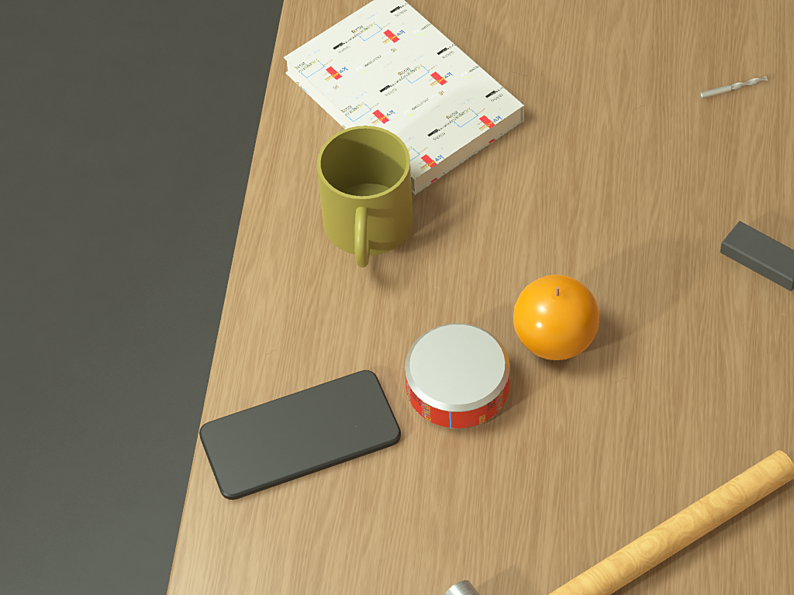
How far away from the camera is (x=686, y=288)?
1.795 m

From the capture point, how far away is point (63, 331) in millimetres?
2694

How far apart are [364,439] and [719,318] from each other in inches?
12.51

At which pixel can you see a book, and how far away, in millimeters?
(405, 87), 1902 millimeters

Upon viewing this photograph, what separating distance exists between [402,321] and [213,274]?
38.64 inches

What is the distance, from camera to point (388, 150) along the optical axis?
181.7 centimetres

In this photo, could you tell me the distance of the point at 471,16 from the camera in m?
1.976

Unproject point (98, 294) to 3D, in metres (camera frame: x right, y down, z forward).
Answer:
(-0.381, -0.003, 2.724)

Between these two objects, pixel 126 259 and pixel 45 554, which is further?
pixel 126 259

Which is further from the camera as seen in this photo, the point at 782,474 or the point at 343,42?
the point at 343,42

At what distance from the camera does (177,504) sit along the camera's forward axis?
254.6 centimetres

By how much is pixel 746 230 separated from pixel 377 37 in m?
0.385

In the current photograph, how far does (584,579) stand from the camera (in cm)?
161.6

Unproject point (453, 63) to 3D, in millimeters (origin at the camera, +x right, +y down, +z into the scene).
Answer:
(51, -210, 1915)

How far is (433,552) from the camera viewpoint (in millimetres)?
1661

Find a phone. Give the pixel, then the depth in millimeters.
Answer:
[299,435], 1717 millimeters

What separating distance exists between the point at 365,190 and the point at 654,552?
43.3 cm

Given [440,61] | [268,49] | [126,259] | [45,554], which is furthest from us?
[268,49]

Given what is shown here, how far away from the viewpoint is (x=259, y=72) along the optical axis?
292.7cm
